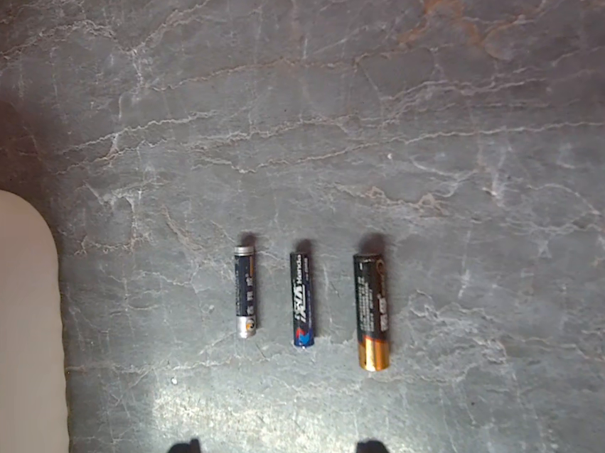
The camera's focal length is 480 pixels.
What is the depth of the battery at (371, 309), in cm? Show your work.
Physical size ~ 5.0 cm
Opposite edges: (369, 254), (375, 371)
Size in the image = sqrt((375 - 369)**2 + (371 - 254)**2) = 117 px
Distance from the camera = focal length * physical size / size in the image = 480 * 5.0 / 117 = 20.5 cm
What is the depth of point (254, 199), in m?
0.243
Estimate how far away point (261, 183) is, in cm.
24.2
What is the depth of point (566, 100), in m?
0.203
